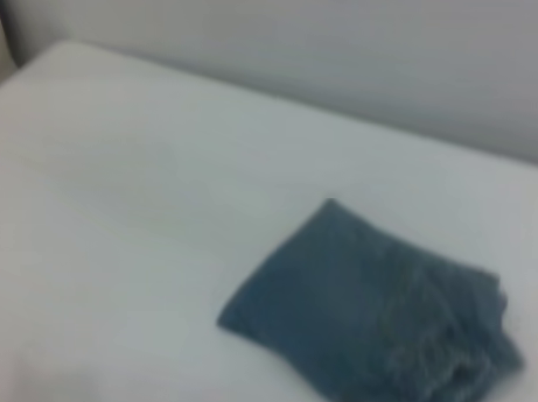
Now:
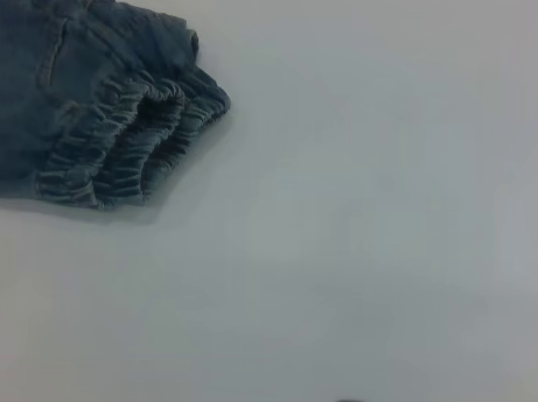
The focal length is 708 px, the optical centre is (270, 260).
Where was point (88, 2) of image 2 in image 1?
[427, 268]
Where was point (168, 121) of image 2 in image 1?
[473, 383]
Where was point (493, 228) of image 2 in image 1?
out of view
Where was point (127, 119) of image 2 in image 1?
[443, 378]
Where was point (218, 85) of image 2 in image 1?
[518, 348]
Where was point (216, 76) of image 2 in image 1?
[519, 335]
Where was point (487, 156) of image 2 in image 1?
out of view
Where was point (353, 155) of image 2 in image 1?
out of view
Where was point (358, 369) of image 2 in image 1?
out of view
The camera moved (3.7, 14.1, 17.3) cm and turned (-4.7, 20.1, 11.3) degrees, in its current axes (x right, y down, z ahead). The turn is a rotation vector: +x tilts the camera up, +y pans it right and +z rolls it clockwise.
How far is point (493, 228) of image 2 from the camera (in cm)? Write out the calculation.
Same point in image 1: out of view, so can't triangulate
Depth by eye: about 50.3 cm
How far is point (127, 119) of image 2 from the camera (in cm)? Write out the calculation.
Same point in image 1: (443, 378)
Lens distortion: small
Corrected for the turn = (443, 378) rotated by (4.7, -20.1, -11.3) degrees = (205, 306)
Disparity in y = 306 - 119 = 187 px
Pixels from centre = 306 - 260 = 46 px
Depth = (focal length * move down - pixels from centre * move ahead) / disparity = (708 * 14.1 - 46 * 17.3) / 187 = (9982.8 - 795.8) / 187 = 9187 / 187 = 49.1 cm
